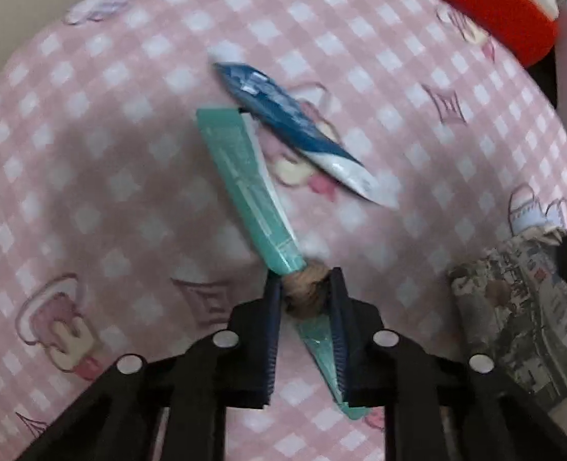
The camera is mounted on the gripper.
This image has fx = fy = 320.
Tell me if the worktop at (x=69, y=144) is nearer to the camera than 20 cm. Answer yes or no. Yes
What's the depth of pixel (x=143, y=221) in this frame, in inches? 5.0
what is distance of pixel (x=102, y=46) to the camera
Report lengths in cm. 12.0
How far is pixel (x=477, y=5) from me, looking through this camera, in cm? 80.6
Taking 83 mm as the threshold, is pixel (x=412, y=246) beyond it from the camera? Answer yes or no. Yes
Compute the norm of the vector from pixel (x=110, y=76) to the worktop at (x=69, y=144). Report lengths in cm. 3.8
